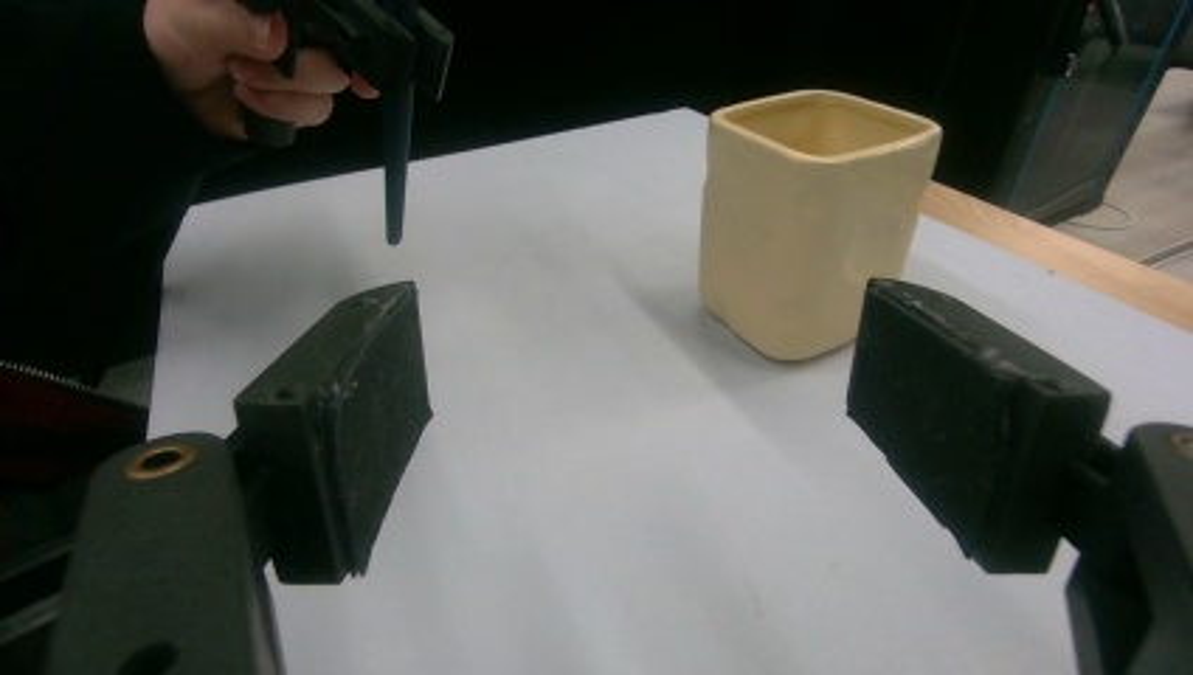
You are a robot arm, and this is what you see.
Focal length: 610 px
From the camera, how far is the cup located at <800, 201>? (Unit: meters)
Estimated at 0.254 m.
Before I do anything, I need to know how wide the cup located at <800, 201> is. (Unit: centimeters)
It's about 9.9 cm across.
